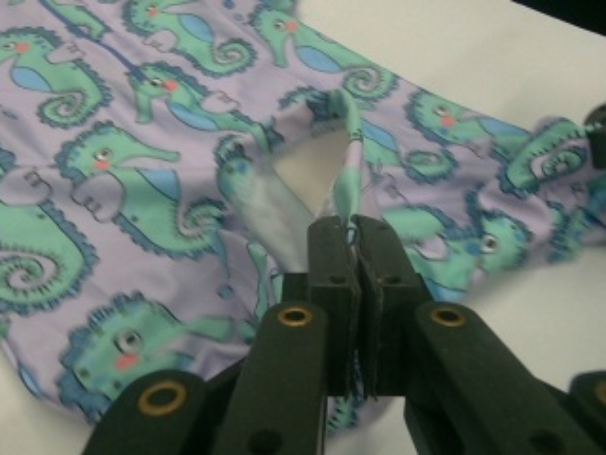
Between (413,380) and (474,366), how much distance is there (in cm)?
1.9

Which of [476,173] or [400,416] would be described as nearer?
[400,416]

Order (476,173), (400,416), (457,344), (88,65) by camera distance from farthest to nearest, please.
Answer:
1. (88,65)
2. (476,173)
3. (400,416)
4. (457,344)

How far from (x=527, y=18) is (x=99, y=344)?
452 millimetres

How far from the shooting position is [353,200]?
0.135 m

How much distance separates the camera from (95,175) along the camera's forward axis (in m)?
0.212

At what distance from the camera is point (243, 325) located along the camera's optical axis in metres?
0.170

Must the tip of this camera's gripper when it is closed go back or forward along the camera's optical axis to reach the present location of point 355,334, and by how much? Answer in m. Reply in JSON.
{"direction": "back", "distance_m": 0.031}

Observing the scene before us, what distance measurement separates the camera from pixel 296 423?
0.167 ft

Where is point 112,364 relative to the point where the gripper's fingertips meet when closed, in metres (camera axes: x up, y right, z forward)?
(-0.044, -0.082, 0.040)

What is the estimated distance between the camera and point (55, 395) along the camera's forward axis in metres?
0.143

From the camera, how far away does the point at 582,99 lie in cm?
31.0

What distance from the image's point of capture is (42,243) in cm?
18.2

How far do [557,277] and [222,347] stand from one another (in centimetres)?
16.8

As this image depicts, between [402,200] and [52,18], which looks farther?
[52,18]

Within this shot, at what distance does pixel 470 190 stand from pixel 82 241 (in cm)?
20.1

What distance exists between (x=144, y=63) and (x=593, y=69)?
359 millimetres

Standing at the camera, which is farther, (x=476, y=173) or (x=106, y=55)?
(x=106, y=55)

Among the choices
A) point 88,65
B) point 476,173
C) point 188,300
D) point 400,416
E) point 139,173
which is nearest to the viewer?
point 400,416

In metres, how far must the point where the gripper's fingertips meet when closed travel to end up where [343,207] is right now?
0.027

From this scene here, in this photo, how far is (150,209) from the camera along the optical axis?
20.3cm

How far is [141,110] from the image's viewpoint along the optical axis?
9.71 inches

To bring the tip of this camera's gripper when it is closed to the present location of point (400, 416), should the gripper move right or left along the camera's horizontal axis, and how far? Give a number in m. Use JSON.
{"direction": "right", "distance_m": 0.026}

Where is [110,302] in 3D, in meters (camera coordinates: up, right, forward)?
(-0.031, -0.079, 0.169)

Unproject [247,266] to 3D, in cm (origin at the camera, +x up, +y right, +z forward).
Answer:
(-1.7, -2.4, 17.6)

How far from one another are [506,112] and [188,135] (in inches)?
8.64

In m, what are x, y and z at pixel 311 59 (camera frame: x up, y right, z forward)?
(0.124, 0.006, 0.304)
